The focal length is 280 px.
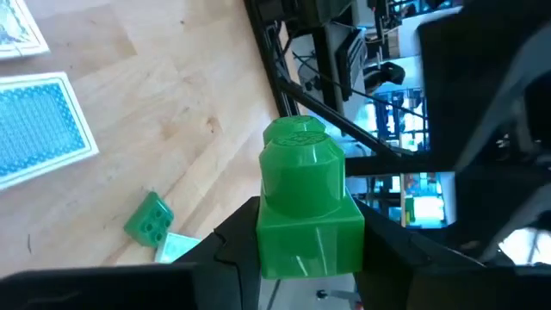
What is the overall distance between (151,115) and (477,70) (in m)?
0.291

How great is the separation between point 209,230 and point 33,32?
275mm

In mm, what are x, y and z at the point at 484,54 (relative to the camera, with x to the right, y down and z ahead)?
(82, -41, 110)

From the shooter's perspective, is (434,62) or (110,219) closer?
(434,62)

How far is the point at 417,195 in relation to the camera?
4.402 meters

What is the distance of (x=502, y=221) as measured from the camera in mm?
124

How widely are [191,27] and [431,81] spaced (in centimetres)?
34.0

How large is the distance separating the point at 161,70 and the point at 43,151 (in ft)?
0.527

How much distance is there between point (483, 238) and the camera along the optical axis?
12.1cm

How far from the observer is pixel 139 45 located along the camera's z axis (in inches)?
11.52

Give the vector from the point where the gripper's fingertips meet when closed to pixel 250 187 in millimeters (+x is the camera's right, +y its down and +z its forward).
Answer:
(-57, 32, 378)

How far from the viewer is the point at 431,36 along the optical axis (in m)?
0.127

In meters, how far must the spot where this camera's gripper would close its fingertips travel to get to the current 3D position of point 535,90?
0.131

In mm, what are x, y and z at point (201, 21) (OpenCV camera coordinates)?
(-107, -191, 387)

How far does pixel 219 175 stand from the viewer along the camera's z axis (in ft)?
1.339

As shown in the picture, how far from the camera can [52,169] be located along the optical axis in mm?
199

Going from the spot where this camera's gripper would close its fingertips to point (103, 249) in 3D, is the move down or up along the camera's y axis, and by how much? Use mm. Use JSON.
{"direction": "down", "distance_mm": 62}

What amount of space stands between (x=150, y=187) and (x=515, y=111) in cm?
30.6

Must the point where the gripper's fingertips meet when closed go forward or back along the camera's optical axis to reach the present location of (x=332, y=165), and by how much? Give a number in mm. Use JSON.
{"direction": "back", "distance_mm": 30}

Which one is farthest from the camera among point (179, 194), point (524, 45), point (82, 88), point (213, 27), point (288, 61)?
point (288, 61)

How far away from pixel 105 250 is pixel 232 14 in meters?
0.395

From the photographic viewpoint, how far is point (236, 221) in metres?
0.083

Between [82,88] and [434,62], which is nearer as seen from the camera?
[434,62]

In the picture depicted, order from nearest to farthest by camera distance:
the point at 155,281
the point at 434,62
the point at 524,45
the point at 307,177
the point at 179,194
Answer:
1. the point at 155,281
2. the point at 307,177
3. the point at 524,45
4. the point at 434,62
5. the point at 179,194

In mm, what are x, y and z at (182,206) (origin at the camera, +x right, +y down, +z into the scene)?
(-115, 59, 338)

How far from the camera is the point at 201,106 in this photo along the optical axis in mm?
378

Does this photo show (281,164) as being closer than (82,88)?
Yes
